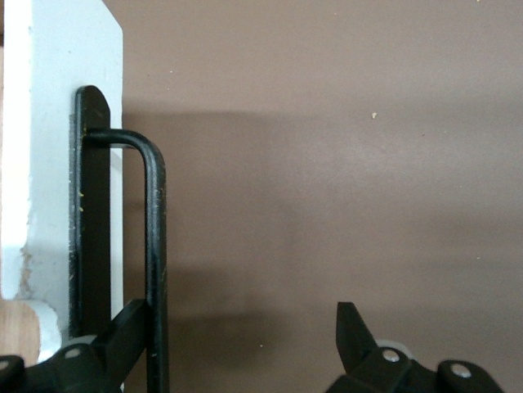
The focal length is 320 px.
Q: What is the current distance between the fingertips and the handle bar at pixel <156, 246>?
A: 6.0 cm
